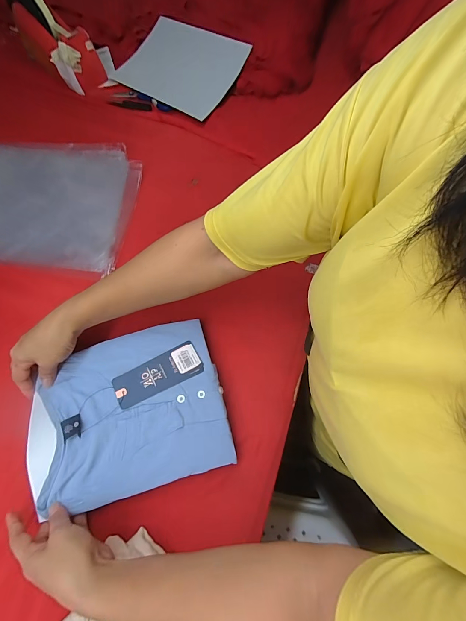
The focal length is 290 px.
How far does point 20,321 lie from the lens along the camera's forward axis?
18.58 inches

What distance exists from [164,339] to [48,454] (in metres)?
0.200

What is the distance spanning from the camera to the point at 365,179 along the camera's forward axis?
19.6cm

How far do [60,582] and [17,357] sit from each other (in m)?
0.244

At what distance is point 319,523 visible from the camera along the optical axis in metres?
0.551

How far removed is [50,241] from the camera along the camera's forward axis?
0.505 meters

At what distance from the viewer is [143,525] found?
1.204 ft

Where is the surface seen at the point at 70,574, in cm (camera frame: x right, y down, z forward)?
(-15.2, 24.8, 26.8)

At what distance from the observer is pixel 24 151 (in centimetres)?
54.9

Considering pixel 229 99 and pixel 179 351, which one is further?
pixel 229 99

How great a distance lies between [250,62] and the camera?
0.601 metres

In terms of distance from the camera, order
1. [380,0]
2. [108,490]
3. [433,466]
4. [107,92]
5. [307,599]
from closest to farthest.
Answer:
[433,466], [307,599], [108,490], [380,0], [107,92]

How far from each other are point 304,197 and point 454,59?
10.8 cm

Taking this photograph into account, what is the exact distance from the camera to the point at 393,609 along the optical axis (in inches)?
6.76

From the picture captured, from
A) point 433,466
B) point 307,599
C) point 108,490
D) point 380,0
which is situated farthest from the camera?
point 380,0

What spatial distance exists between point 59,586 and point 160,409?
0.184 metres

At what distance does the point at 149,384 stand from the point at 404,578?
12.44 inches

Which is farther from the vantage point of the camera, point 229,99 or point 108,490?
point 229,99

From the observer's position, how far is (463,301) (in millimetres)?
153

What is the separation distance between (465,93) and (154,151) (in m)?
0.532

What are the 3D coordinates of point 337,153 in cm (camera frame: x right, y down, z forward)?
(7.4, -11.2, 20.3)

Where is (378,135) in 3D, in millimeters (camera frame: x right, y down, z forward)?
(91, -109, 177)

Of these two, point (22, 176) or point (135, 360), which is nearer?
point (135, 360)
